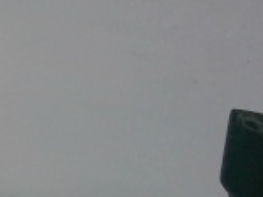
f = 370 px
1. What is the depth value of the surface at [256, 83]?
approx. 29.0 centimeters
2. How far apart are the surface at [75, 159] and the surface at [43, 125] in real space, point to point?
approx. 3.4 centimeters
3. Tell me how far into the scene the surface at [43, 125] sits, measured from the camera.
approx. 23.6 centimeters
